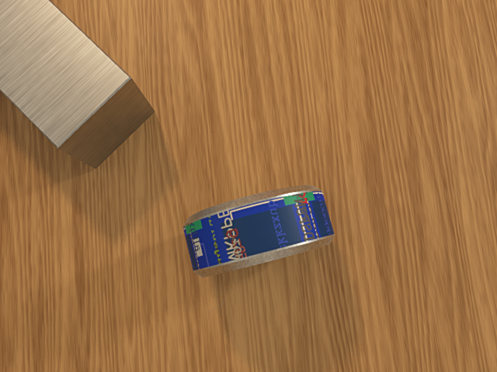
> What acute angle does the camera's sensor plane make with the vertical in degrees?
81
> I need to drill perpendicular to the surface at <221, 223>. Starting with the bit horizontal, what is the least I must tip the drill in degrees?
66
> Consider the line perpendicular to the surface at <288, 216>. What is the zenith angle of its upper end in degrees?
23
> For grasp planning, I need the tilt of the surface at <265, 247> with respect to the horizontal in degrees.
1
